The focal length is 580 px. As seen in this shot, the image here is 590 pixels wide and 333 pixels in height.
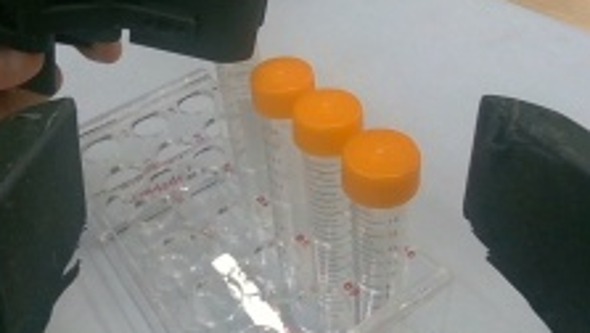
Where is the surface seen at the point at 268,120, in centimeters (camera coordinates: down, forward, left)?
(-1.5, 18.7, 0.9)

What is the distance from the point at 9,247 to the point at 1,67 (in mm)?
120

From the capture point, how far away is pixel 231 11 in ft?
0.554

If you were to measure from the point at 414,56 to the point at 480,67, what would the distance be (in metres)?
0.042

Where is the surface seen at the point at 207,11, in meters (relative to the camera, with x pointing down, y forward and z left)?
(-0.046, 0.169, 0.026)

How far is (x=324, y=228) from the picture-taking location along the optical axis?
19.2 centimetres

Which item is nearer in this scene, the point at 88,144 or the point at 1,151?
the point at 1,151

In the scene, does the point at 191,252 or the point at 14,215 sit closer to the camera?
the point at 14,215

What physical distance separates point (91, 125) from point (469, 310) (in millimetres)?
185

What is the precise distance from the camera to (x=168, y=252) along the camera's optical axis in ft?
0.751

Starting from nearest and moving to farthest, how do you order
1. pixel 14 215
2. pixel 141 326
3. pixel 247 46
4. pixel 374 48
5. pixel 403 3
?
pixel 14 215 → pixel 247 46 → pixel 141 326 → pixel 374 48 → pixel 403 3

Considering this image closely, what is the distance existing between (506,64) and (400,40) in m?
0.072

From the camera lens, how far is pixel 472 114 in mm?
350

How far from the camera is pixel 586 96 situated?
1.163 ft

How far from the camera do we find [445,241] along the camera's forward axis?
285 mm

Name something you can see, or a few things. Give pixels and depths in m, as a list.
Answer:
- rack [205,326]: 0.245 m

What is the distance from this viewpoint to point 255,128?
0.208 m

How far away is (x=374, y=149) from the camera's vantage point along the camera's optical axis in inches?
6.15
